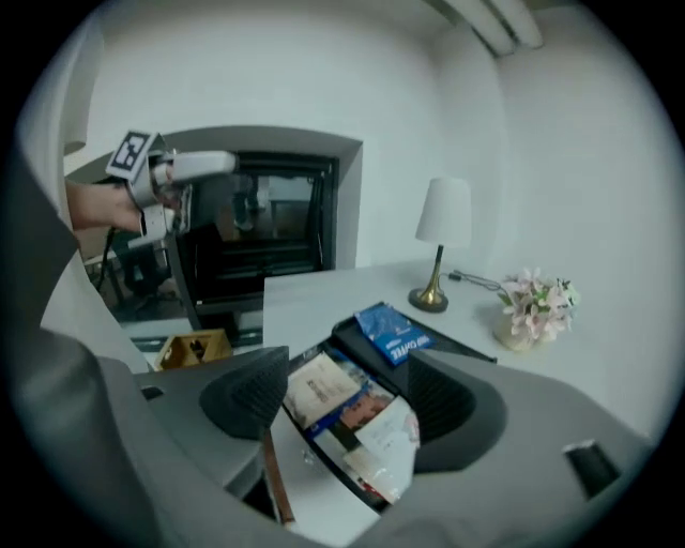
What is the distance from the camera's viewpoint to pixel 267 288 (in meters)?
0.543

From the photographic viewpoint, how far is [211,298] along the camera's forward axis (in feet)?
2.835

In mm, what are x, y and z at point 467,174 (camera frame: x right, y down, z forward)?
(693, -537, 693)

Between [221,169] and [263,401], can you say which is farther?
[221,169]

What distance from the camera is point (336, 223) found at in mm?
953

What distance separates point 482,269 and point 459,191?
0.648 m

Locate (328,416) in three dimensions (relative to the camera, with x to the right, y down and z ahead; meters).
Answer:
(-0.019, 0.181, 0.159)

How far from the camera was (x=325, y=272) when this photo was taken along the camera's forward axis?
0.714m

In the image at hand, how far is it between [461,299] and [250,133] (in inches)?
40.71

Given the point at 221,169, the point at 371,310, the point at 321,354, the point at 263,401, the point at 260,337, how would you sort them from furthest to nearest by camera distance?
the point at 260,337 > the point at 371,310 > the point at 321,354 > the point at 221,169 > the point at 263,401

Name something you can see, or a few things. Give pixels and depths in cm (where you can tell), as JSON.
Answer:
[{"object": "white packet", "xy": [384, 451]}, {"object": "beige-and-blue packet", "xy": [328, 391], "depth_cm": 18.9}]

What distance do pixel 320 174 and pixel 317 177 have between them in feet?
0.072

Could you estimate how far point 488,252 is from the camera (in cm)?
67.3

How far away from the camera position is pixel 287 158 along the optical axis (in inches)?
28.57

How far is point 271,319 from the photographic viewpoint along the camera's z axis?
383 mm

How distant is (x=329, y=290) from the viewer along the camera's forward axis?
549 millimetres

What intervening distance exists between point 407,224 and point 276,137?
2.505ft

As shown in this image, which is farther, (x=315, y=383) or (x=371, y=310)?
(x=371, y=310)
